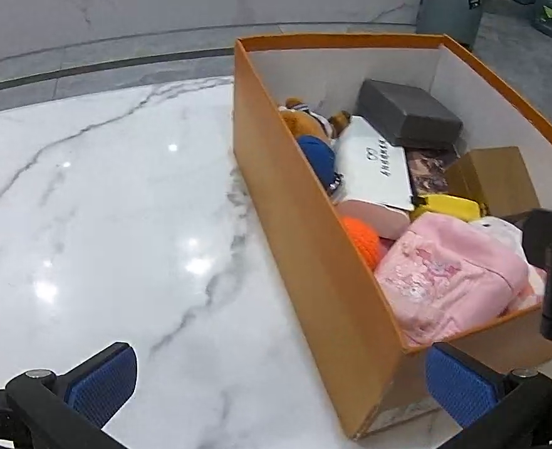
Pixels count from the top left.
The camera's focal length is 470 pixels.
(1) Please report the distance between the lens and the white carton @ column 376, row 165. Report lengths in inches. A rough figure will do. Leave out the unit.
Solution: 14
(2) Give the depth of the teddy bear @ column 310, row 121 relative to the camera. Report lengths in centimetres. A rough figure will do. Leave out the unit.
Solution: 34
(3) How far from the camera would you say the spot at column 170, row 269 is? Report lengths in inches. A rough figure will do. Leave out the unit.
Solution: 13
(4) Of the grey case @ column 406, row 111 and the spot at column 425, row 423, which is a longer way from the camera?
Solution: grey case @ column 406, row 111
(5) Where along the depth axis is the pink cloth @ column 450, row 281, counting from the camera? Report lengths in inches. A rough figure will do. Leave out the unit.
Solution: 10
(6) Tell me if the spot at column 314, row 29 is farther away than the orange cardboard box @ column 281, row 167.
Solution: Yep
